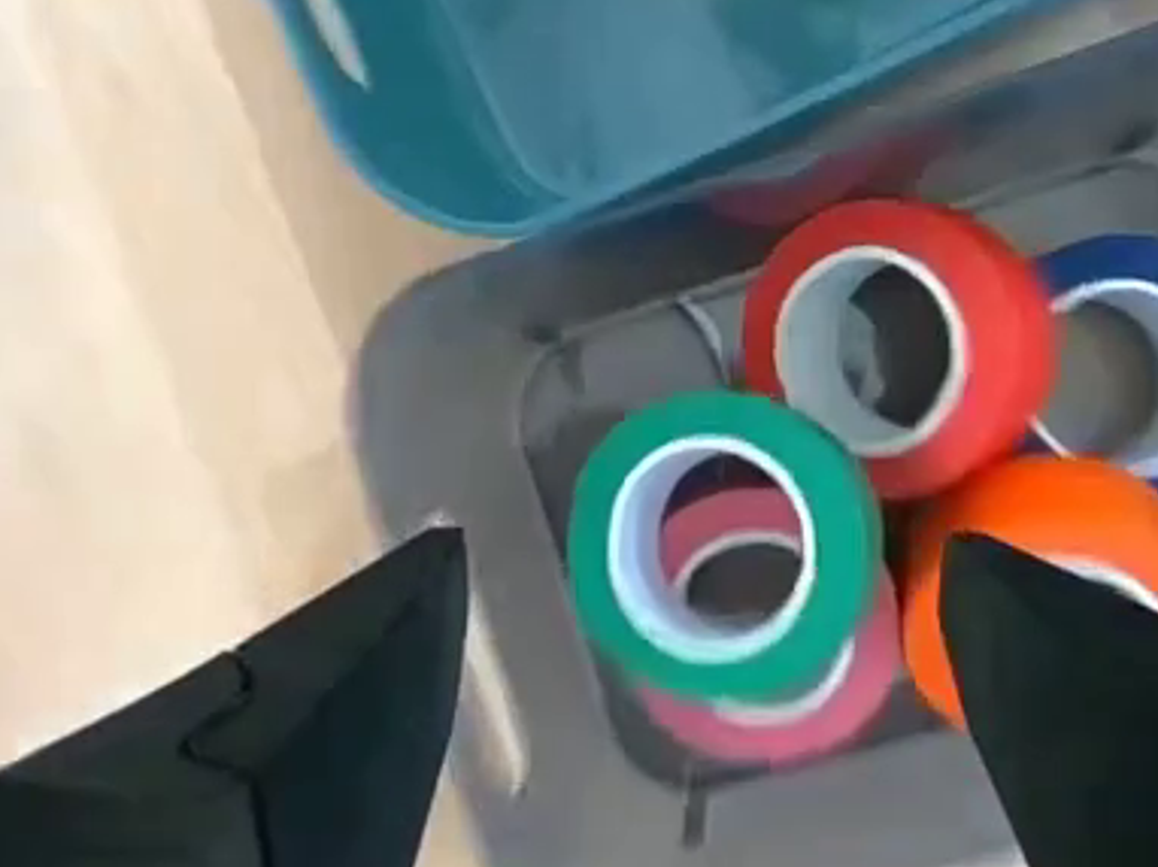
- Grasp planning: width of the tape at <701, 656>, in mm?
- A gripper closing on the tape at <701, 656> needs an opening of about 61 millimeters.
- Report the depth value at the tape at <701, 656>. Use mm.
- From the viewpoint of this photo, the tape at <701, 656> is 191 millimeters away.
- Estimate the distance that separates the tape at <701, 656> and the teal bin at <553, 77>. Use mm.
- The distance from the tape at <701, 656> to the teal bin at <553, 77> is 147 millimeters.
